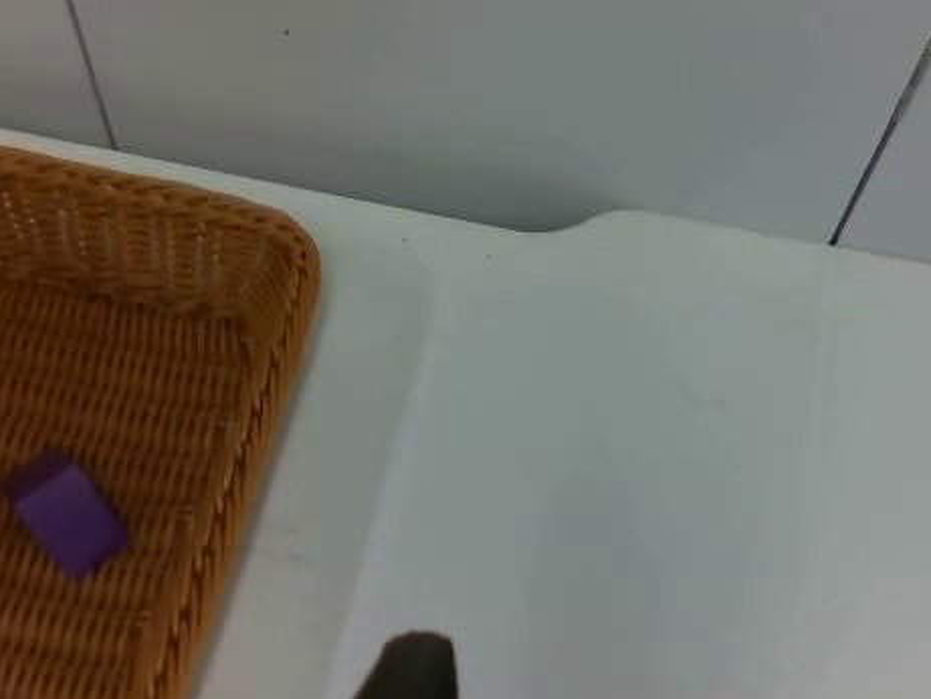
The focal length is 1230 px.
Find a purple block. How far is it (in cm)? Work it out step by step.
Location: (59, 504)
Edges: (28, 463), (101, 562)
Size in pixels = √((101 - 28)² + (562 - 463)²) = 123 px
Physical size ≈ 5.3 cm
Depth = focal length · physical size / size in pixels = 1230 · 5.3 / 123 = 53.0 cm
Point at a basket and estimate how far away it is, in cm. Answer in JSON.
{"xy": [104, 316], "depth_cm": 59.9}
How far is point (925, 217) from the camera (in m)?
0.63
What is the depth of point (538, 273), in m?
0.64
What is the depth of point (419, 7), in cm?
57.2
